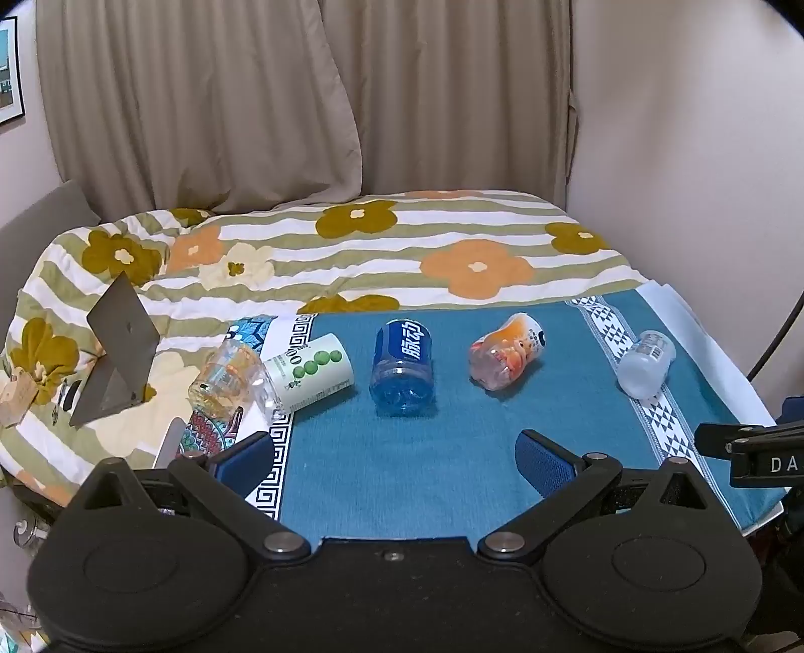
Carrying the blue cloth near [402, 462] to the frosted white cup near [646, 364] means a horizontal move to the right in the frame.
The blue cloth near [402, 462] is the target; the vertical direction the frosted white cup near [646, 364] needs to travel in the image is down.
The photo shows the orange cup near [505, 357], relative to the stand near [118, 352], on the right.
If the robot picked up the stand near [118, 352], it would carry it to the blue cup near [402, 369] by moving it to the right in the frame.
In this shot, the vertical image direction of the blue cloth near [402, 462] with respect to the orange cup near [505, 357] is down.
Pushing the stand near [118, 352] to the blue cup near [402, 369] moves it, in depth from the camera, closer
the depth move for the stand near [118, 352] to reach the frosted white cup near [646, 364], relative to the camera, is closer
